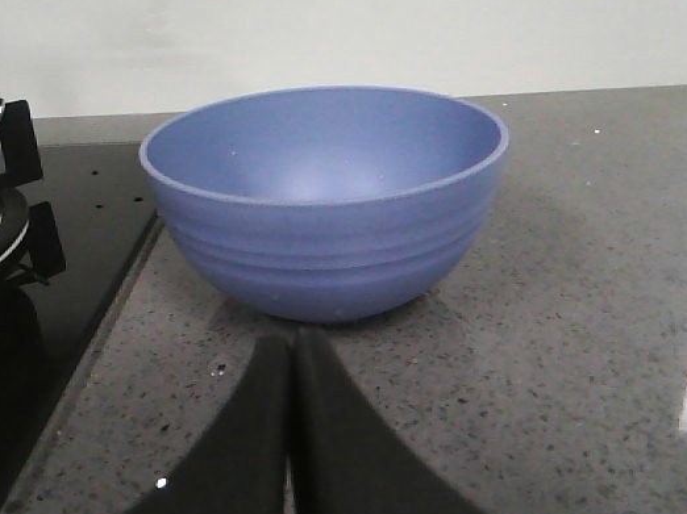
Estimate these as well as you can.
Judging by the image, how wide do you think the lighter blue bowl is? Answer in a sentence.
The width across the lighter blue bowl works out to 122 millimeters.
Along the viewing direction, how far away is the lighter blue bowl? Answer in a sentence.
The z-distance from the camera to the lighter blue bowl is 201 millimeters.
